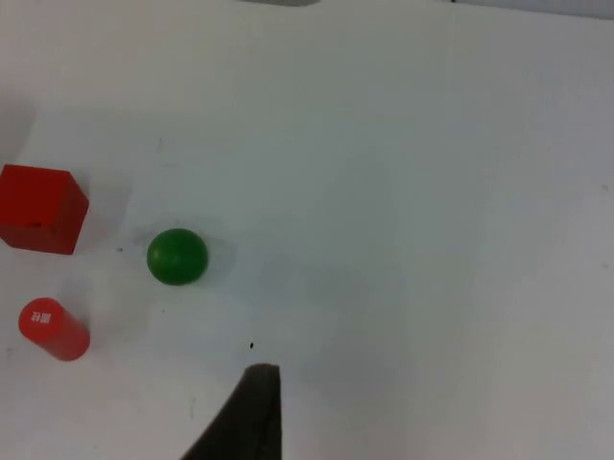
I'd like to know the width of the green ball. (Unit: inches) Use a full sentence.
To fit around the green ball, the fingers should spread 1.7 inches.
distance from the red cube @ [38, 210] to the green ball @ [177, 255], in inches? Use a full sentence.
The estimated distance from the green ball to the red cube is 4.0 inches.
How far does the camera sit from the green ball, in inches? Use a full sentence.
Looking through the camera, the green ball is about 16.5 inches away.
